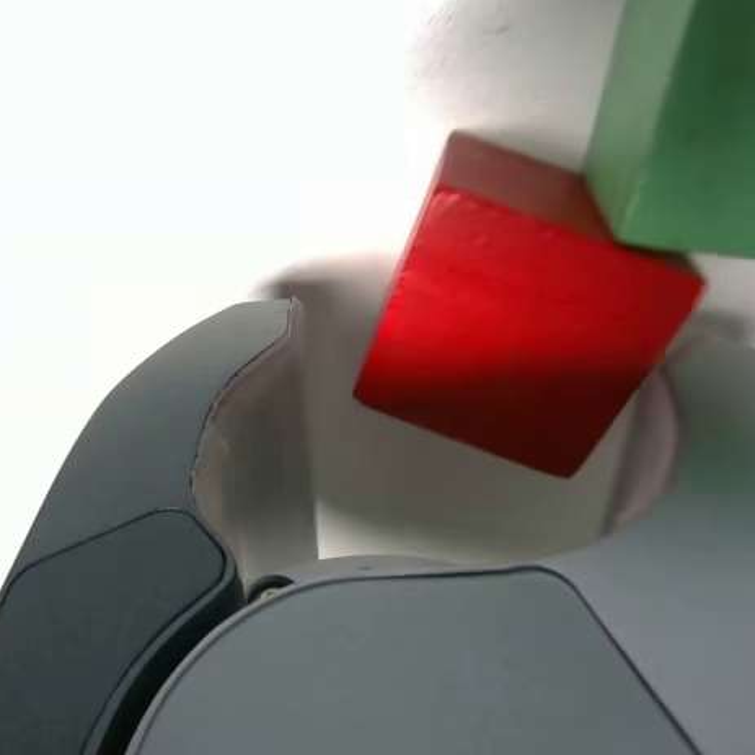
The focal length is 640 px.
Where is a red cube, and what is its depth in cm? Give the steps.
Pixel: (525, 323)
Opposite edges: (486, 449), (585, 190)
Apparent span = √((585 - 486)² + (449 - 190)²) = 277 px
True span ≈ 4.5 cm
Distance = focal length × true span / apparent span = 640 × 4.5 / 277 = 10.4 cm
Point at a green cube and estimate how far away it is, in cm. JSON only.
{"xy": [703, 160], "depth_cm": 8.0}
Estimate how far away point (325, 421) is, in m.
0.162
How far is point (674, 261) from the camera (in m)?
0.088
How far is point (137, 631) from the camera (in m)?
0.063
